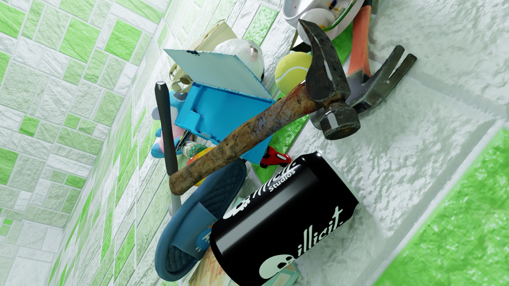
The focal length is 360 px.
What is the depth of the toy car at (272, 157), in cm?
53.9
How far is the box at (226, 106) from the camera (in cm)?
55.8
